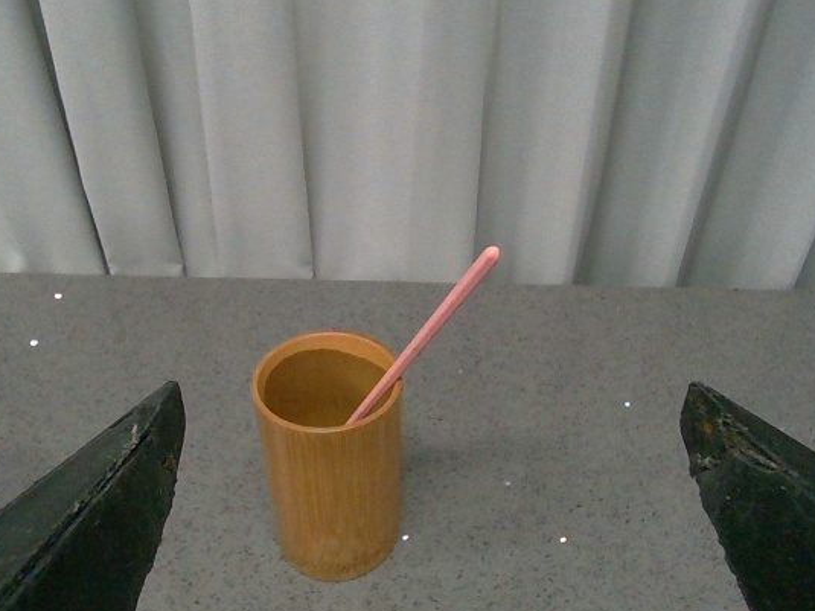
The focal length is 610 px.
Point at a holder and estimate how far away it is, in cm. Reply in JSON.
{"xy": [328, 456], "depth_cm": 30.1}
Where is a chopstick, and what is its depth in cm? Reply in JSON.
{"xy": [430, 329], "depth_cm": 30.0}
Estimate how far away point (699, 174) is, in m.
0.586
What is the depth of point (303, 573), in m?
0.360
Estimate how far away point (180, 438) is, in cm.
10.0
